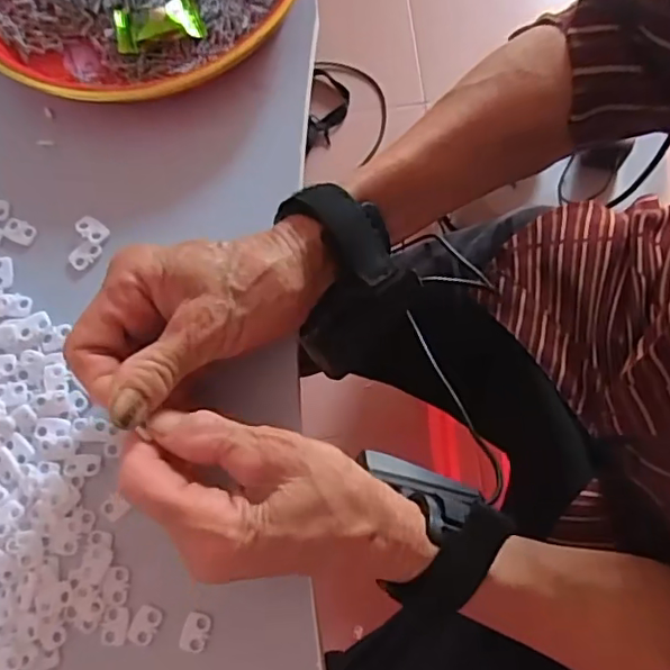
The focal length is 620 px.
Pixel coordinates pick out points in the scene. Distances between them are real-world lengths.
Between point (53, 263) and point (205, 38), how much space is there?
0.158 meters

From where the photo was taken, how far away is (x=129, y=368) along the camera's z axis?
0.257 m

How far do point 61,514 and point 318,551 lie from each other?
0.467 feet

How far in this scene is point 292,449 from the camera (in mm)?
255

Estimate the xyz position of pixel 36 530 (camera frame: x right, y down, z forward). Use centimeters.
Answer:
(-14.9, 10.0, 30.7)

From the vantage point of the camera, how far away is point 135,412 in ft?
0.826

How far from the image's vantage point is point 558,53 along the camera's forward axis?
1.068 ft

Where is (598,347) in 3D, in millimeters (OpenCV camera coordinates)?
(194, 13, 454)

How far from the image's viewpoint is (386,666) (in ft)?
1.682

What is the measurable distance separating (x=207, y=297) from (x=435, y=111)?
15.4cm

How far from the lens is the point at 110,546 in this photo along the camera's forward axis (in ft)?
1.004

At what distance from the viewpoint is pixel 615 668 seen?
0.286m

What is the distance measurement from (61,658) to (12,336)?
0.550 ft

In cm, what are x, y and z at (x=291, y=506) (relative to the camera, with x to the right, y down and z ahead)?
(-1.7, 7.1, 24.6)

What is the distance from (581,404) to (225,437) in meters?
0.306

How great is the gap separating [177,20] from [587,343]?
34.5 centimetres

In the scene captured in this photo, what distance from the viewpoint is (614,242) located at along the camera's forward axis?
47.5cm

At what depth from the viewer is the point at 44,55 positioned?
389 mm
